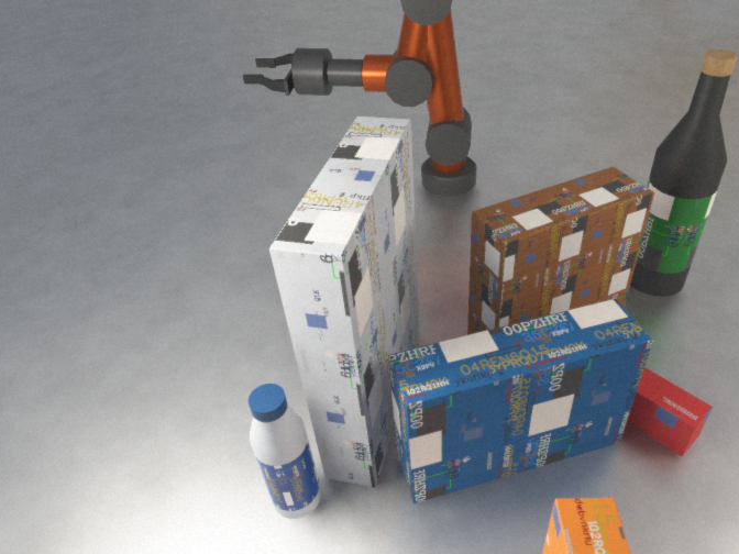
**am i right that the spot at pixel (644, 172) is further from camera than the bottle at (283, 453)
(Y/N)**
Y.

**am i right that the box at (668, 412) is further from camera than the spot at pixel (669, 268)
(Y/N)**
N.

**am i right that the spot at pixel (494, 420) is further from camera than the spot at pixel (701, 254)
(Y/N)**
N.

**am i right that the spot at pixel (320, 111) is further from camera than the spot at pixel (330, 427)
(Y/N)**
Y.

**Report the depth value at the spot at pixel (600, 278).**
59.7 centimetres.

